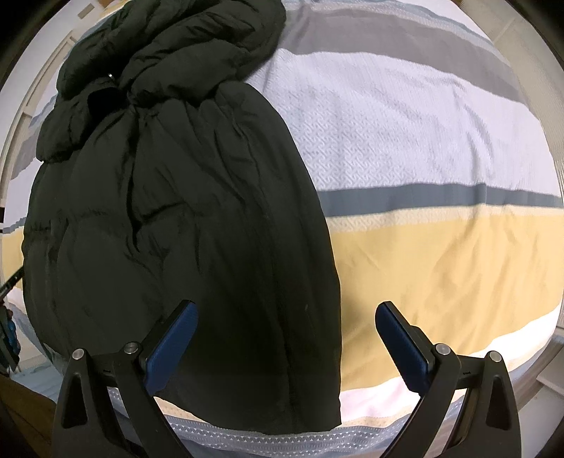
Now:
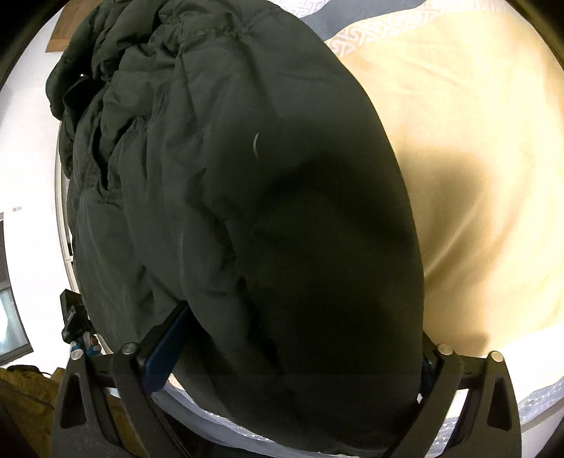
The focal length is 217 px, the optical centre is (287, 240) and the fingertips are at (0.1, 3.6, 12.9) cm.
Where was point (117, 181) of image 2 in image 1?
[152, 248]
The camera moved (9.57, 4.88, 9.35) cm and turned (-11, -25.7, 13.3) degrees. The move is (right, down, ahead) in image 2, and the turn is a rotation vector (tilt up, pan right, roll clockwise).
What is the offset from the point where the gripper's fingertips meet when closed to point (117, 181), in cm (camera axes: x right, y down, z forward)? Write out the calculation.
Same point in image 1: (152, 248)
Lens distortion: too large to triangulate
Depth by eye ≈ 13.5 cm
Right of the camera ≈ -14.1 cm
Down from the camera ≈ -4.9 cm
Offset = (right, down, depth) - fingertips = (-14.1, -4.9, 13.5) - (0.1, 3.6, 12.9) = (-14.2, -8.5, 0.6) cm
Between the fingers? no
